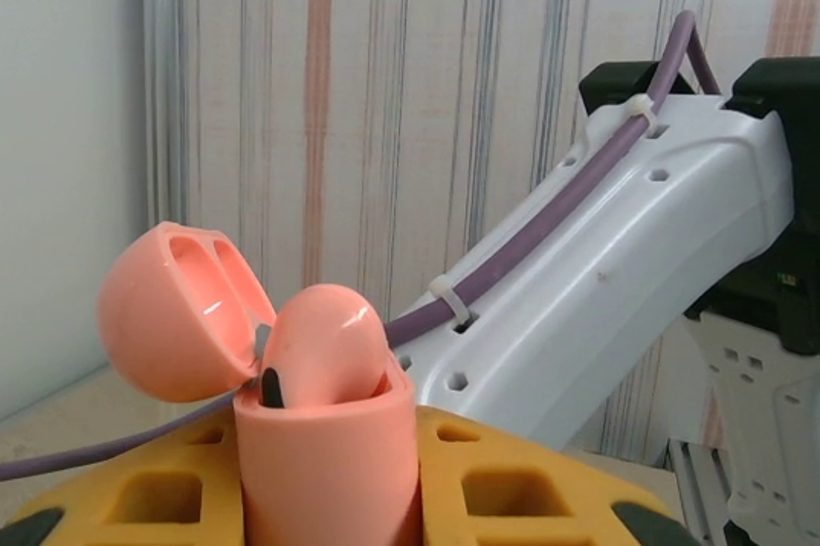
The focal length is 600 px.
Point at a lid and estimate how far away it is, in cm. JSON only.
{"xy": [173, 307], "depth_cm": 7.7}
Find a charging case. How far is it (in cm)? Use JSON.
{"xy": [330, 475], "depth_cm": 6.2}
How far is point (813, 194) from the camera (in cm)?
19.6
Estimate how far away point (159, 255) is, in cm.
7.9
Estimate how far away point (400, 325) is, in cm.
18.3
